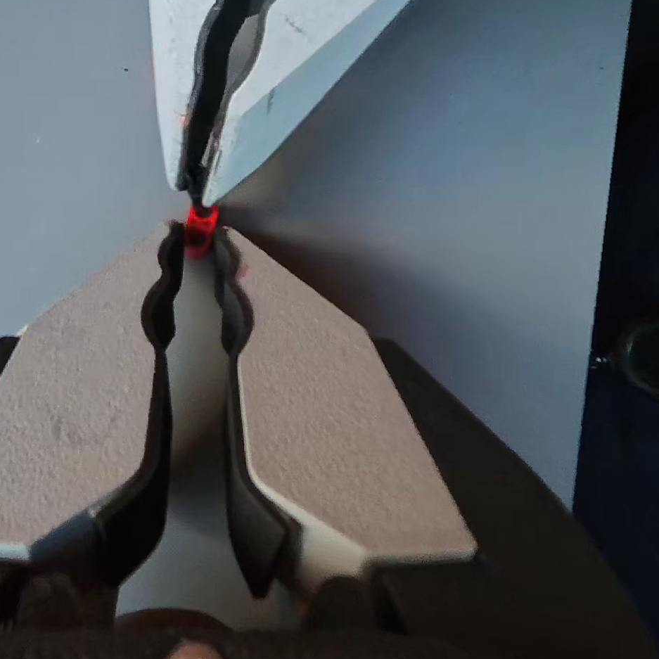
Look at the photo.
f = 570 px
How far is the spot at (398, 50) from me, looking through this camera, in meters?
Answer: 0.180 meters
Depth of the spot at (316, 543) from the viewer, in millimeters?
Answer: 69 millimeters
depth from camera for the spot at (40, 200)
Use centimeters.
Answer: 13.7 centimeters
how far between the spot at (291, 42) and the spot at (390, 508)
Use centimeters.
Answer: 8.6 centimeters
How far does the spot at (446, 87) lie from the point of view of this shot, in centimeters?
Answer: 18.3 centimeters
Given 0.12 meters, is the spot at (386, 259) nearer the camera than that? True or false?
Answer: false
